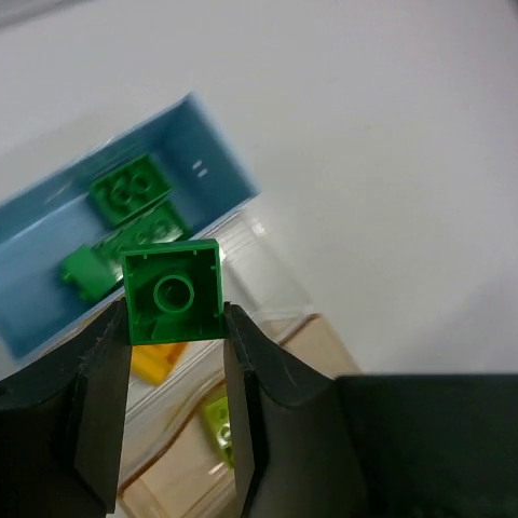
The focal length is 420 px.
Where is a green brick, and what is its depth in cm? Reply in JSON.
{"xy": [83, 270], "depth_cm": 25.6}
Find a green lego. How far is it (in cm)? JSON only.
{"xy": [173, 280], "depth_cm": 14.9}
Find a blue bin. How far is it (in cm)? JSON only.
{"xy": [2, 258], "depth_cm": 27.3}
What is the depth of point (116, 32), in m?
0.324
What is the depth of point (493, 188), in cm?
42.4
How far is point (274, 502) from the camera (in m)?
0.069
